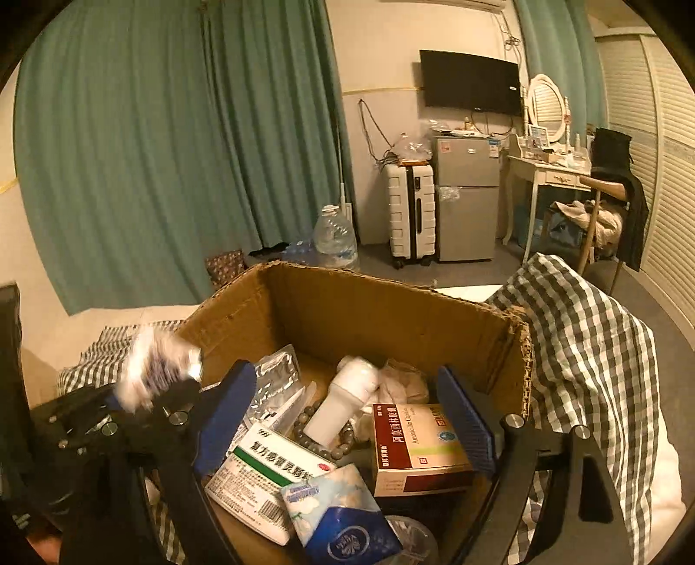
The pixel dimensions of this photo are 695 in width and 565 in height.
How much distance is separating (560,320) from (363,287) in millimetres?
209

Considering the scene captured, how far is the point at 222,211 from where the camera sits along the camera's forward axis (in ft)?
5.842

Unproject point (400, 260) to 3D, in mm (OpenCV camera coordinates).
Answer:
(342, -197, 1671)

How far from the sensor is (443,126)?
4.703ft

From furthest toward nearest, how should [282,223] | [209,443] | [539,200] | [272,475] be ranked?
[282,223]
[539,200]
[272,475]
[209,443]

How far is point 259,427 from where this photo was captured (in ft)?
0.630

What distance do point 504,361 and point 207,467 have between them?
219 millimetres

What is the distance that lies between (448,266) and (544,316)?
1480mm

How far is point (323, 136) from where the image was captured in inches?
66.09

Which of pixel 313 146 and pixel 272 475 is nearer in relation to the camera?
pixel 272 475

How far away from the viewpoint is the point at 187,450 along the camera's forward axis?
0.063 meters

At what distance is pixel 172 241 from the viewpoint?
1204 mm

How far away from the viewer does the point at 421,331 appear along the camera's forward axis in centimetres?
23.5

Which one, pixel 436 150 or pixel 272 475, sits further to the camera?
pixel 436 150

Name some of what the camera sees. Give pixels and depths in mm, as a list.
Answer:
- red medicine carton (417, 448): 179 mm
- box (382, 313): 248 mm
- white bottle (343, 404): 264 mm

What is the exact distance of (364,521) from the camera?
0.378 ft

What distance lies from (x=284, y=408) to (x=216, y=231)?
71.40 inches

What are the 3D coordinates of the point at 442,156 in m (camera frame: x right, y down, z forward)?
(0.536, -0.760, 1.297)
